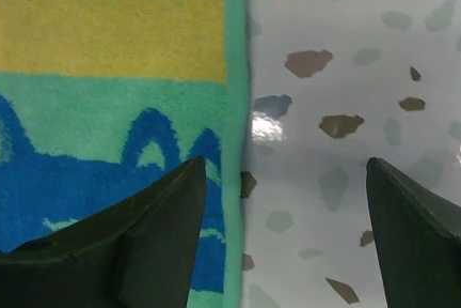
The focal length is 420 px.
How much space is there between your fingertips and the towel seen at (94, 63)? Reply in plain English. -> Distance from the claw tips to the towel seen at (94, 63) is estimated at 12.1 cm.
